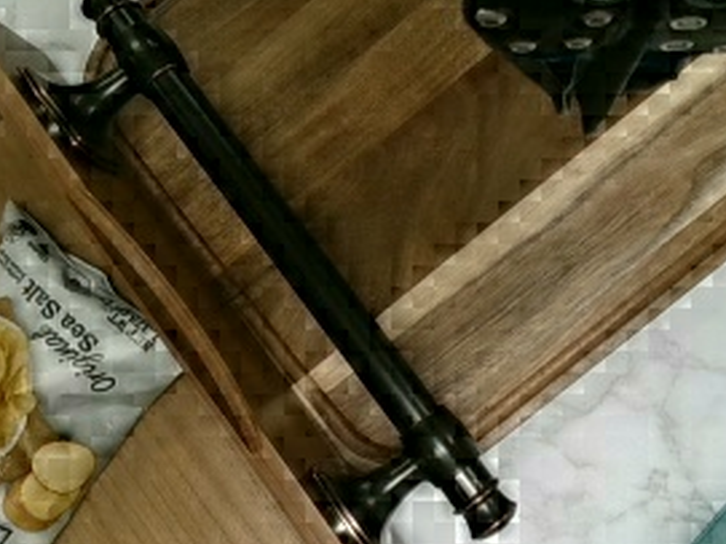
- I want the one farther from the camera, point (438,446) or point (354,41).
- Point (354,41).
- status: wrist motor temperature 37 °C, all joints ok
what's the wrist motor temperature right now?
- the wrist motor is at 37 °c.
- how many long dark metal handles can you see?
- just one
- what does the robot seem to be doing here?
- it looks like it's moving over a wooden tray with a snack bag on it, maybe to grab or place something.
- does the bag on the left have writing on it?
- yes, it does
